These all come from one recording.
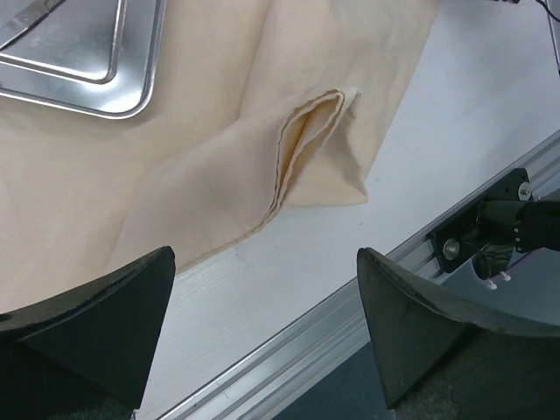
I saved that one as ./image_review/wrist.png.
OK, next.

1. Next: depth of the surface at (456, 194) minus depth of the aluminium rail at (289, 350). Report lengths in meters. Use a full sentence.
The front-to-back separation from the aluminium rail at (289, 350) back to the surface at (456, 194) is 0.072 m.
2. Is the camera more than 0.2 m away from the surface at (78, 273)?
Yes
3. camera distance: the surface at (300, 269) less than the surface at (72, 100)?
No
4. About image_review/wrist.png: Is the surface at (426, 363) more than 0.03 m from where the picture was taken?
Yes
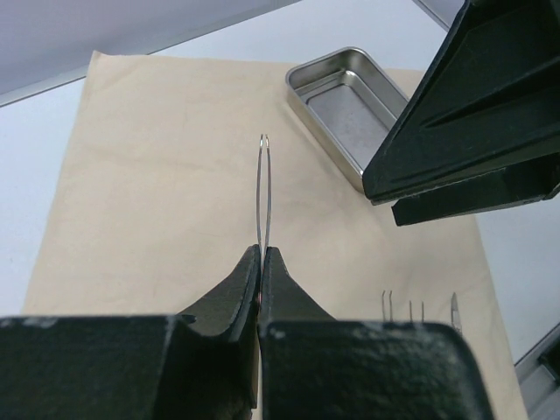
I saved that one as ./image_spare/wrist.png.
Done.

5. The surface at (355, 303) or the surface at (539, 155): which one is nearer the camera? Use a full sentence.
Of the surface at (355, 303) and the surface at (539, 155), nearest the camera position is the surface at (539, 155).
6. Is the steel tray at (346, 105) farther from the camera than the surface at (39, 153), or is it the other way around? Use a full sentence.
Of the steel tray at (346, 105) and the surface at (39, 153), the camera is farther from the steel tray at (346, 105).
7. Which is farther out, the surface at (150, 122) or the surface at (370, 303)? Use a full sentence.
Of the surface at (150, 122) and the surface at (370, 303), the one sitting further away is the surface at (150, 122).
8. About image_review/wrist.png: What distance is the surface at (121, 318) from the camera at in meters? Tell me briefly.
The depth of the surface at (121, 318) is 0.099 m.
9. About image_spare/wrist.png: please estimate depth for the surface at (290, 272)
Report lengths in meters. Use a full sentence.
The photo places the surface at (290, 272) at a depth of 0.453 m.
